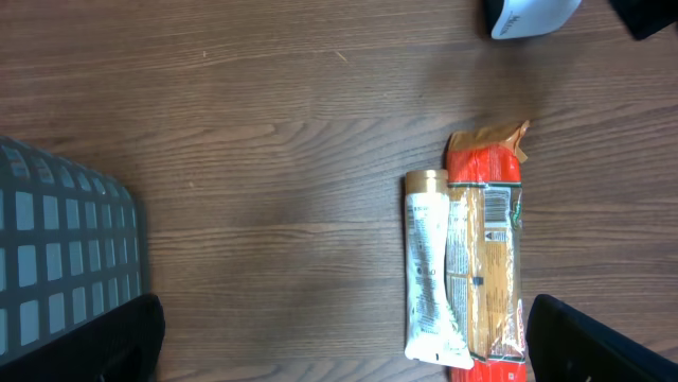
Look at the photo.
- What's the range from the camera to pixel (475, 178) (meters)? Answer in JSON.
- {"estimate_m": 0.369}
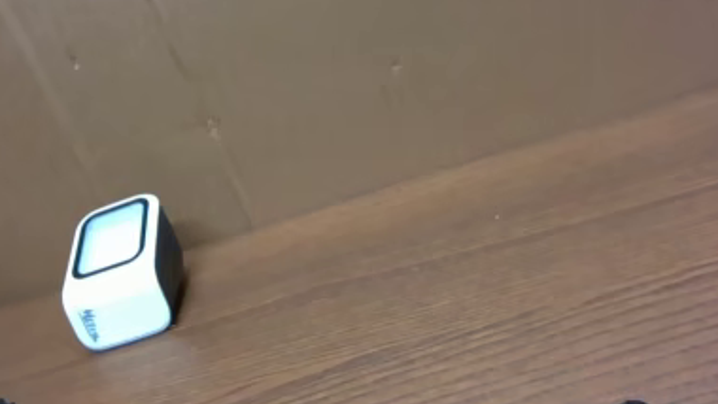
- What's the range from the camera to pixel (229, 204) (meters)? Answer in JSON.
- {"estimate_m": 0.659}
